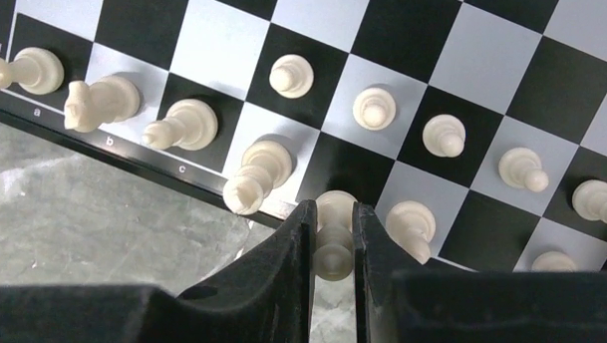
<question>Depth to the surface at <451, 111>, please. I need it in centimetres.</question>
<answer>~15.9 centimetres</answer>
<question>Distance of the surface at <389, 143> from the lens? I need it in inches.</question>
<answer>~6.5 inches</answer>
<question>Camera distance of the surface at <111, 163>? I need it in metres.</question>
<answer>~0.190 metres</answer>
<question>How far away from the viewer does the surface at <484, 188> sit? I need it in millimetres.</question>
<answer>~164 millimetres</answer>
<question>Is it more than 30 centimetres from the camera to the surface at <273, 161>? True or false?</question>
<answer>False</answer>
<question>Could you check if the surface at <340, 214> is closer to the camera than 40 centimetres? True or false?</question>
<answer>True</answer>
